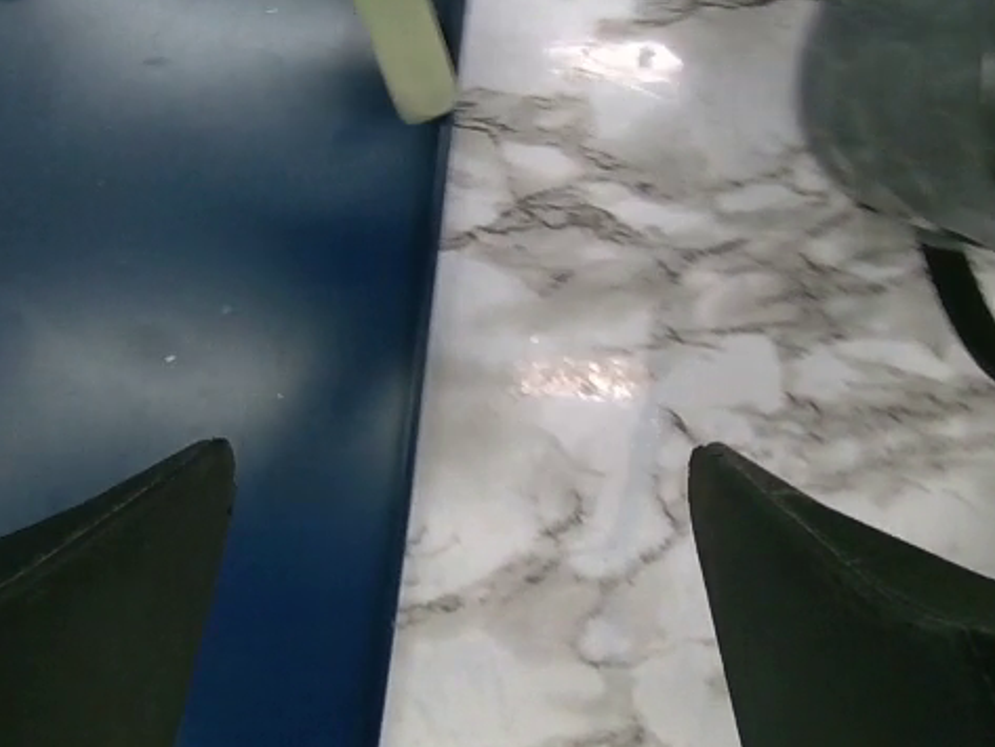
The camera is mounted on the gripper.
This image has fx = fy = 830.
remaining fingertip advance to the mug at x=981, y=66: 6.4 cm
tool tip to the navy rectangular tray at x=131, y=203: 13.5 cm
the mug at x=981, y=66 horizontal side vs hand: right
